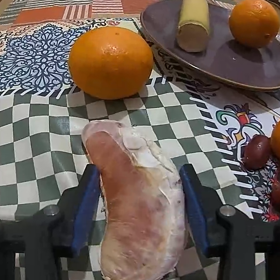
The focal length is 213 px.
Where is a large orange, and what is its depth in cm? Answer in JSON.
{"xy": [111, 63], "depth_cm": 13.4}
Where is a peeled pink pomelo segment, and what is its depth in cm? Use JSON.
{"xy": [144, 222], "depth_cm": 9.2}
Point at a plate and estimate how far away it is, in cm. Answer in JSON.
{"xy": [244, 66], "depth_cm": 20.8}
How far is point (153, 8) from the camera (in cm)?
24.0
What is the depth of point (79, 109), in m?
0.16
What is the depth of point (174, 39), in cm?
21.4
